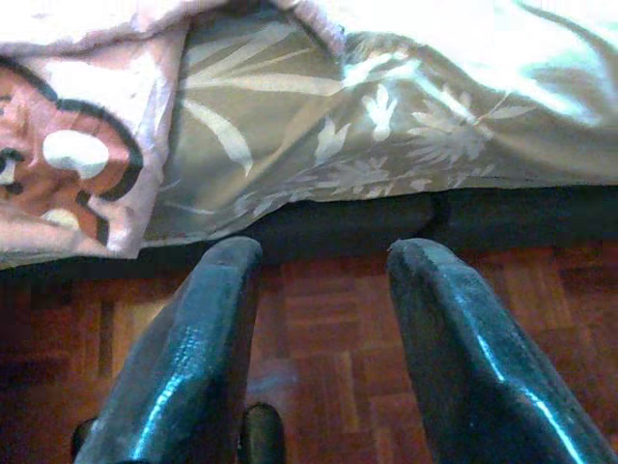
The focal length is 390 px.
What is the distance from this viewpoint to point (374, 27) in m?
0.34

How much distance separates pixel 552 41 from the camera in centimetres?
35.4

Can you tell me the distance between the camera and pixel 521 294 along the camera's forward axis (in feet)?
2.55

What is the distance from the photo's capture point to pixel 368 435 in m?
0.67

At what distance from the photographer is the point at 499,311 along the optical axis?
0.211 ft

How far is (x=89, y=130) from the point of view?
299mm

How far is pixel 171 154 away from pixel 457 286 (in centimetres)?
31.7

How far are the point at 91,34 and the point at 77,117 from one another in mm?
64

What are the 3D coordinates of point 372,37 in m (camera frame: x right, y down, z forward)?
(0.058, -0.167, 0.336)

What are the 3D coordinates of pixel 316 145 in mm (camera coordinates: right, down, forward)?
(9, -76, 357)

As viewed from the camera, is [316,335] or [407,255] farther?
[316,335]

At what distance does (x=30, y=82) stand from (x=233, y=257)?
30.8 cm

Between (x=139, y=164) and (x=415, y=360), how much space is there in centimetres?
29.7

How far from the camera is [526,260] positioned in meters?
0.80

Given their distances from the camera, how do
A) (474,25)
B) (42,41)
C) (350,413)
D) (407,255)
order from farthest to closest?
(350,413) > (474,25) > (42,41) > (407,255)

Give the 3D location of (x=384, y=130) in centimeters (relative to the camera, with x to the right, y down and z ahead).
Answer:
(7.3, -9.1, 35.7)

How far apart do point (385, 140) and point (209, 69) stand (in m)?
0.17

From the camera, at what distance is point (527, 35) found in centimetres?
35.4

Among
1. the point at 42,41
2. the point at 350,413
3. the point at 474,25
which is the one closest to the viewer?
the point at 42,41

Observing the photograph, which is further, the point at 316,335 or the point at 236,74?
the point at 316,335

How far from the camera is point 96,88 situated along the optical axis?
29.8 cm

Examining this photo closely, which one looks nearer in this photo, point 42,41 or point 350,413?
point 42,41

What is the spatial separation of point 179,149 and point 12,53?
0.438 feet
